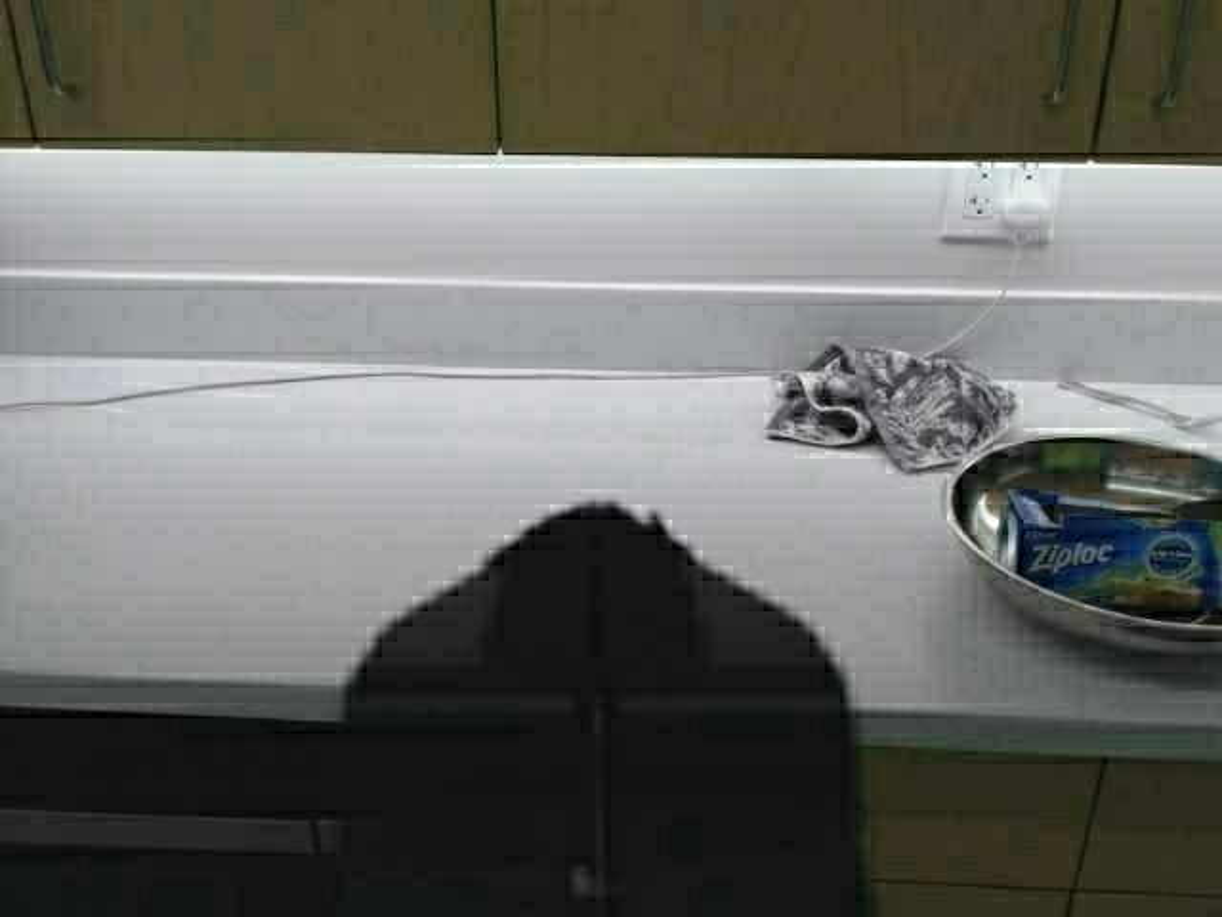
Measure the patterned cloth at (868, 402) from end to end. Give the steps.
True span ~ 20.2 cm
Endpoints: (778, 385), (1001, 429)
Span in pixels = sqrt((1001 - 778)**2 + (429 - 385)**2) = 227 px
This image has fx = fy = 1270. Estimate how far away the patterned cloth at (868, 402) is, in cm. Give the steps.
Depth = focal length * true span / span in pixels = 1270 * 20.2 / 227 = 113.0 cm
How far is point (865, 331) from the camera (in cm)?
124.3
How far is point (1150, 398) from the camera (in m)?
1.245
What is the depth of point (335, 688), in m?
0.822
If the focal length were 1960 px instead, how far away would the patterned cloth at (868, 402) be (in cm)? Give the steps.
Depth = focal length * true span / span in pixels = 1960 * 20.2 / 227 = 174.4 cm
